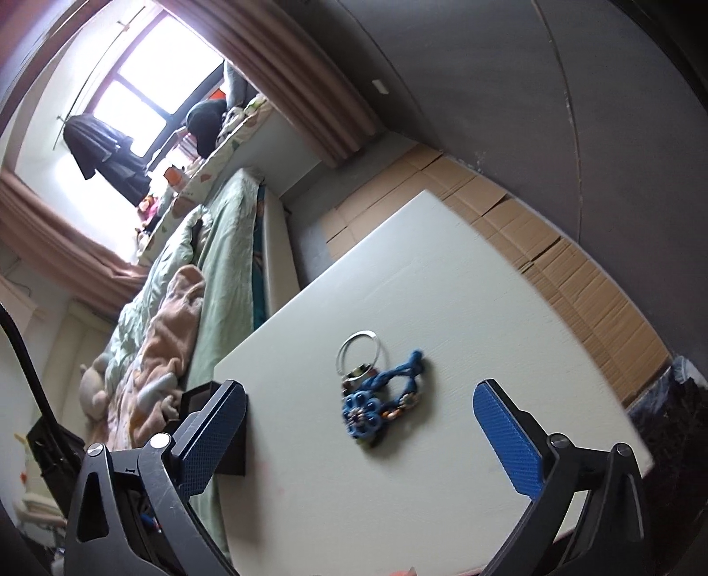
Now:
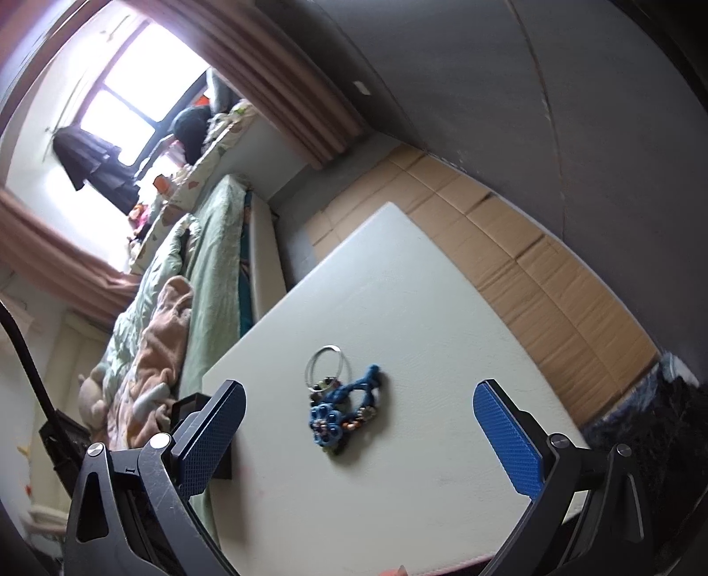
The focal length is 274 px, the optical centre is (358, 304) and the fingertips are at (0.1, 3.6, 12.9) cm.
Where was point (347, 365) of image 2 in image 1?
[385, 352]
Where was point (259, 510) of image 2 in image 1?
[276, 509]
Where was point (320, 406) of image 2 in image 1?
[356, 395]
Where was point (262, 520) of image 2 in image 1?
[279, 520]
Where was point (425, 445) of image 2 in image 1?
[473, 432]
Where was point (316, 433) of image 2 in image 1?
[351, 423]
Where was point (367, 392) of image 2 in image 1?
[410, 378]
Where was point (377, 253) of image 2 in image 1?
[413, 238]
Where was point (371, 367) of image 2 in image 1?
[414, 353]
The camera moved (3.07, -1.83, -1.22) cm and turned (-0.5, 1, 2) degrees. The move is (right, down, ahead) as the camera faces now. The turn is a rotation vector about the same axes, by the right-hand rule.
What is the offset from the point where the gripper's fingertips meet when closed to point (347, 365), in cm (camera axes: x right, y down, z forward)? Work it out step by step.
Match in image 1: (385, 352)
Lens distortion: small
Without the rotation = (385, 352) rotated by (0.5, -1, -2) degrees = (382, 349)
Shift in x = 382 - 347 = 35 px
Pixels from centre = 382 - 358 = 24 px
Depth = (focal length · move right - pixels from centre · move ahead) / shift = (274 · 3.07 - 24 · (-1.22)) / 35 = (841.18 - (-29.28)) / 35 = 870.46 / 35 = 24.9 cm
Right of the camera = (x - centre x) · depth / focal length = (347 - 358) · 24.9 / 274 = -1.0 cm
Down from the camera = (y - centre y) · depth / focal length = (365 - 304) · 24.9 / 274 = 5.5 cm
From the fingertips = (right, down, depth) - fingertips = (-1.0, 5.5, 24.9) - (0.1, 3.6, 12.9) = (-1.1, 1.9, 12.0) cm
Would closing now pinch that exact spot? no
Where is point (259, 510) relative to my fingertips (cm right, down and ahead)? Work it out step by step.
Match in image 1: (276, 509)
Lens distortion: too large to triangulate
Depth by eye ≈ 23.1 cm
Right of the camera ≈ -11.2 cm
Down from the camera ≈ 23.5 cm
From the fingertips = (right, down, depth) - fingertips = (-11.2, 23.5, 23.1) - (0.1, 3.6, 12.9) = (-11.3, 19.9, 10.2) cm
Would closing now pinch that exact spot? no
